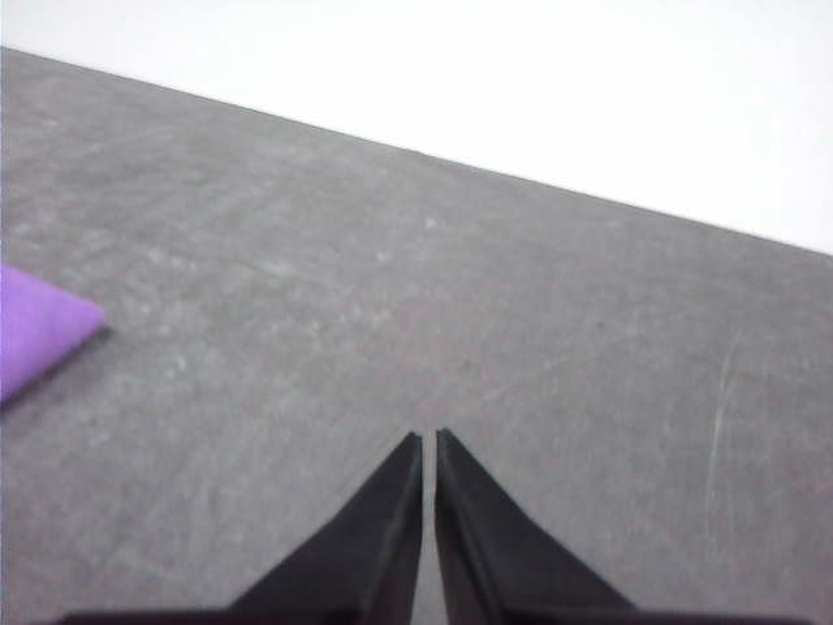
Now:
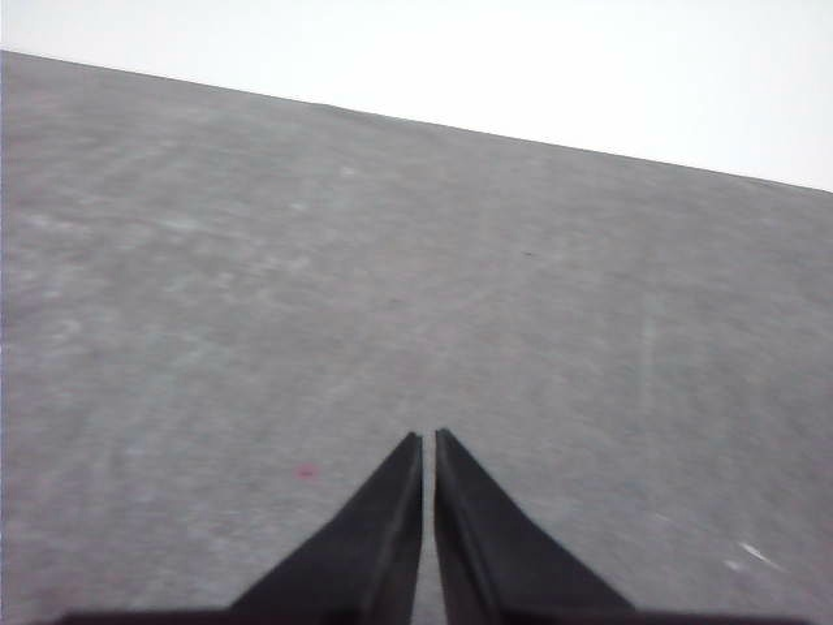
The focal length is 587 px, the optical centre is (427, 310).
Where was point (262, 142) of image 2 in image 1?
[354, 187]
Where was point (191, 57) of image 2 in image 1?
[296, 99]
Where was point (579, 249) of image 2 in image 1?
[652, 324]
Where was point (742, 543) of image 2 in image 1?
out of view
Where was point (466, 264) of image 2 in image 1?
[538, 331]
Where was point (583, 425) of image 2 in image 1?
[643, 515]
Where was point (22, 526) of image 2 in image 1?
[132, 555]
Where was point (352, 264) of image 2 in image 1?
[429, 322]
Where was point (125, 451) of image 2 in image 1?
[221, 491]
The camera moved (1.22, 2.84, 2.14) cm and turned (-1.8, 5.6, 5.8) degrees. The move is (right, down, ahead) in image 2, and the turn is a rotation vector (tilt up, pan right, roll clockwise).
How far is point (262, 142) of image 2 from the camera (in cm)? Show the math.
In image 1: (354, 187)
Lens distortion: small
With the camera's turn undone = (354, 187) rotated by (1.8, -5.6, -5.8) degrees = (281, 176)
Disparity in y = 176 − 142 = 34 px
Pixels from centre = 176 − 310 = -134 px
Depth = (focal length × move down − pixels from centre × move ahead) ÷ disparity = (587 × 2.84 − (-134) × 2.14) ÷ 34 = (1667.08 − (-286.76)) ÷ 34 = 1953.84 ÷ 34 = 57.5 cm
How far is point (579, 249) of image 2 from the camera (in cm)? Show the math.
In image 1: (652, 324)
Lens distortion: small
With the camera's turn undone = (652, 324) rotated by (1.8, -5.6, -5.8) degrees = (588, 286)
Disparity in y = 286 − 249 = 37 px
Pixels from centre = 286 − 310 = -24 px
Depth = (focal length × move down − pixels from centre × move ahead) ÷ disparity = (587 × 2.84 − (-24) × 2.14) ÷ 37 = (1667.08 − (-51.36)) ÷ 37 = 1718.44 ÷ 37 = 46.4 cm
